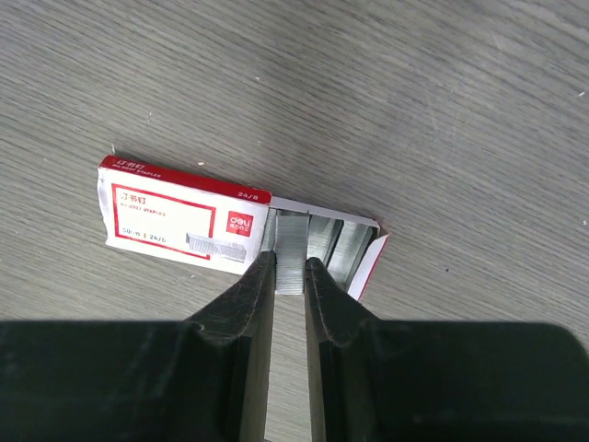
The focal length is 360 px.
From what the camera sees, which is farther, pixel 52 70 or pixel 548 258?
pixel 548 258

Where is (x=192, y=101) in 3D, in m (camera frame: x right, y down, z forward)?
(-0.038, -0.044, 0.133)

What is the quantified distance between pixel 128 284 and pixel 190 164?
3.21 inches

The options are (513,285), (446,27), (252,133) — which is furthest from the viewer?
(513,285)

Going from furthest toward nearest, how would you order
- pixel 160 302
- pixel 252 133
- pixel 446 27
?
1. pixel 160 302
2. pixel 252 133
3. pixel 446 27

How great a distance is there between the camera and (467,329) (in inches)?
1.33

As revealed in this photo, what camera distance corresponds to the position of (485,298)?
0.553 feet

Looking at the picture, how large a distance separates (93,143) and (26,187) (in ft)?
0.147

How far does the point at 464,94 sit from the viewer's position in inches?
4.81

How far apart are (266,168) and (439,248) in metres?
0.082

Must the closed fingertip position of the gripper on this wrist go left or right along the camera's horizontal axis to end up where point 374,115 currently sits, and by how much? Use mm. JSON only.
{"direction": "right", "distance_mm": 31}

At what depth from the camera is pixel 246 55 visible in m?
0.123

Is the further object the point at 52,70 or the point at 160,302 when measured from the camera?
the point at 160,302

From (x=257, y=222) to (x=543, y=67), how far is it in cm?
11.2

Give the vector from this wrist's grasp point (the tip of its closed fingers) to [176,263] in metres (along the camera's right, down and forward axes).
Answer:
(-0.056, 0.003, 0.026)

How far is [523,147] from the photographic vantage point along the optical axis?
0.130m

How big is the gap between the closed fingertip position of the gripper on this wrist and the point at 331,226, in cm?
2.4

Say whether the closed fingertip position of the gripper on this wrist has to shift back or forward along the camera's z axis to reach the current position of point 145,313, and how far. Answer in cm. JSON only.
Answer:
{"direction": "forward", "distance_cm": 4.8}

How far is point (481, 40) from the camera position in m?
0.113

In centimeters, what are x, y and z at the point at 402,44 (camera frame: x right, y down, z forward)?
(3.5, -5.7, 11.6)

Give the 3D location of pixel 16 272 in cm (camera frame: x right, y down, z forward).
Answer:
(-14.9, 2.7, 19.0)

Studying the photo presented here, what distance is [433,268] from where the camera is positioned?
16.2 centimetres

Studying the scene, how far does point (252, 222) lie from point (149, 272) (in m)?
0.071

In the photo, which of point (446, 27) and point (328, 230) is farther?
point (328, 230)

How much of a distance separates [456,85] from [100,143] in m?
0.137

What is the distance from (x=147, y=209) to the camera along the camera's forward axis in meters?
0.147

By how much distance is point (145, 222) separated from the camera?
15.0cm
